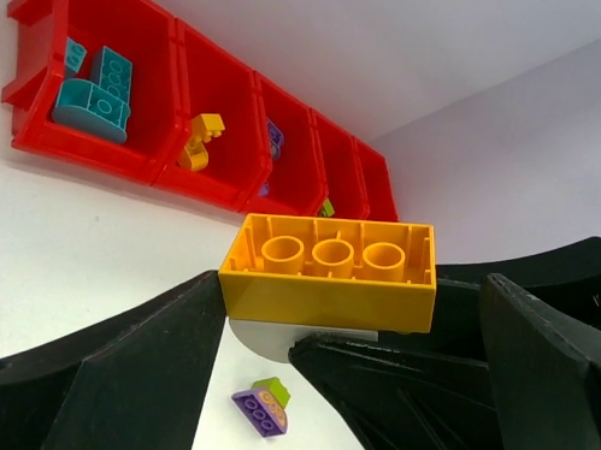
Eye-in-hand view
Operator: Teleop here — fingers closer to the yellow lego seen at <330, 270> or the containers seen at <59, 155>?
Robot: yellow lego
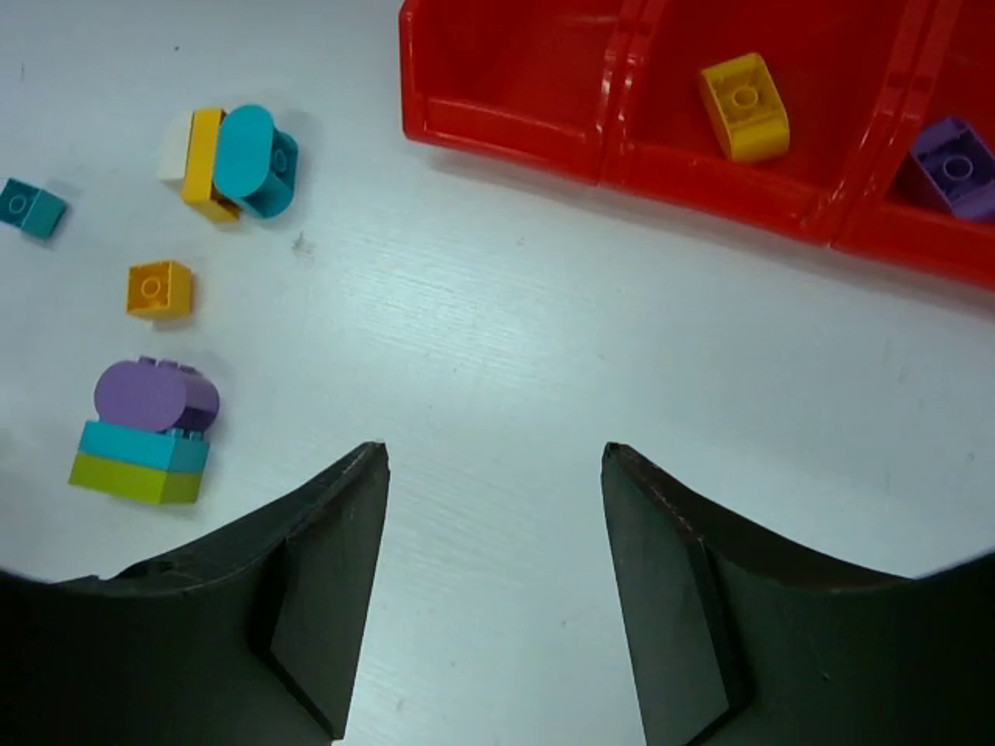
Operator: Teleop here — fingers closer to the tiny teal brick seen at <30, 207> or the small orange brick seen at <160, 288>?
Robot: small orange brick
